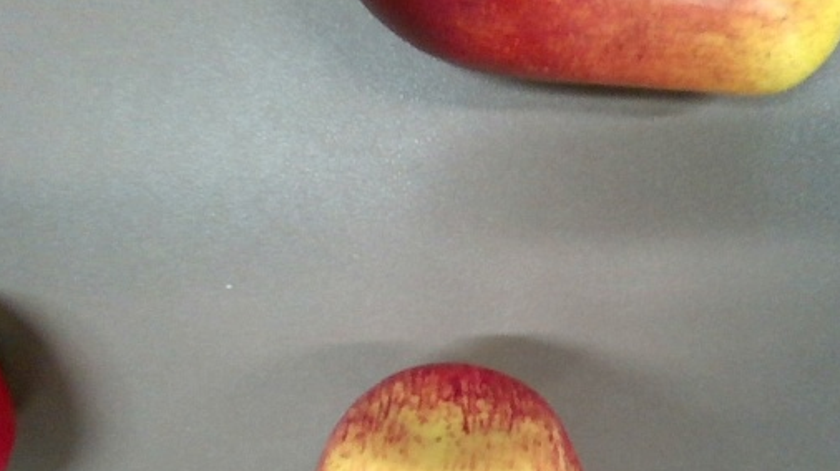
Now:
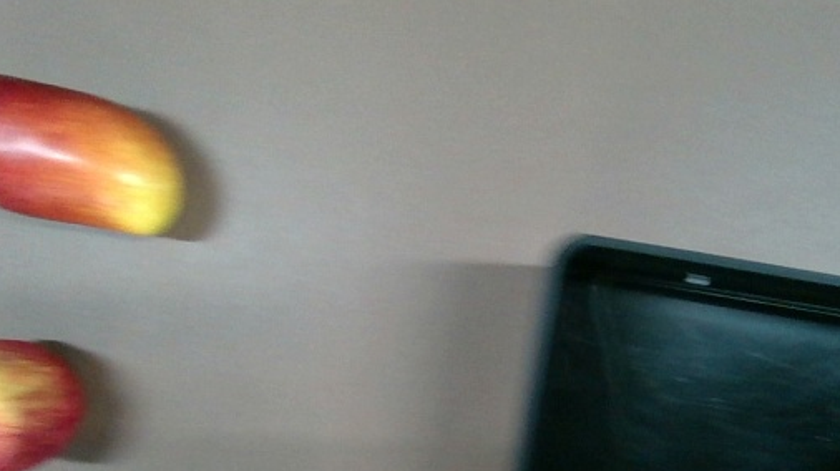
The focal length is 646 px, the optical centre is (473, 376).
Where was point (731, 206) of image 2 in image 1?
out of view
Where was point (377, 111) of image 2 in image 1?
out of view
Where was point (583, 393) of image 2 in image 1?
out of view
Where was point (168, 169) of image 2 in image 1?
out of view
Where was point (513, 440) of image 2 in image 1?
out of view
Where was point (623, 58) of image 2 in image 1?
out of view
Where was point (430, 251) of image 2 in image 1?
out of view
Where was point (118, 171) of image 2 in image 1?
out of view
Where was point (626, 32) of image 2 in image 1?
out of view
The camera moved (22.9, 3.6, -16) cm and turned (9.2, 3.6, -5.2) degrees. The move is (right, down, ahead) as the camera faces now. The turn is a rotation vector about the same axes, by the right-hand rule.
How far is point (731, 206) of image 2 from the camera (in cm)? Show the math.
Match in image 1: out of view, so can't triangulate
Depth by eye ≈ 32.9 cm
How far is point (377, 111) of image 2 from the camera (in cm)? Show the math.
Match in image 1: out of view, so can't triangulate
Depth by eye ≈ 33.0 cm
